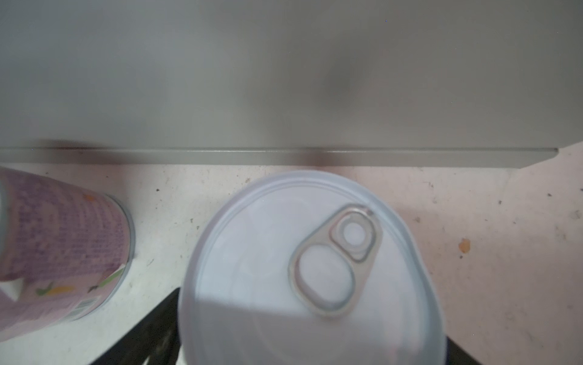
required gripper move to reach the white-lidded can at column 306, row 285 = Right by 0.9 cm, up by 3.4 cm, back by 2.0 cm
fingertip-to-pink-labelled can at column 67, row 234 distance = 9.7 cm
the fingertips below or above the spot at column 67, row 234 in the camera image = Below
